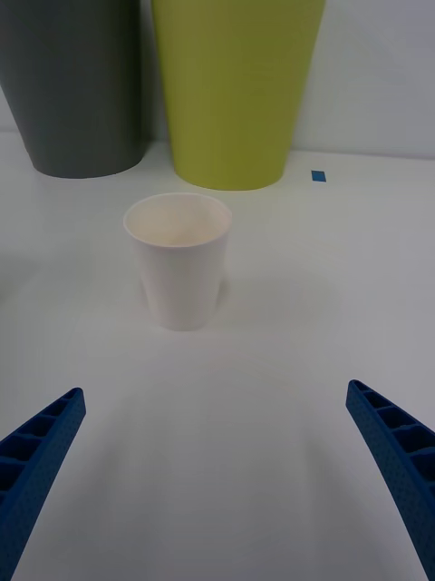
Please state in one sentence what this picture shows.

The picture shows a small white cup standing on a white surface between blue gripper fingers, with a dark gray container and a yellow-green container behind it.

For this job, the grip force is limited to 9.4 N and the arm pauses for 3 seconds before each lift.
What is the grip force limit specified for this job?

9.4 N

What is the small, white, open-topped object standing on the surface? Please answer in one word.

Cup

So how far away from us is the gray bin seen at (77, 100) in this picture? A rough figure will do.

40cm

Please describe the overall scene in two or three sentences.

A small, plain white cup stands upright on a smooth white surface. Behind it are a dark gray container and a yellow-green container, both cut off by the top of the image, with a pale wall in the background and a small blue mark on the surface to the right. Two blue ribbed gripper fingers extend into view from the lower left and lower right.

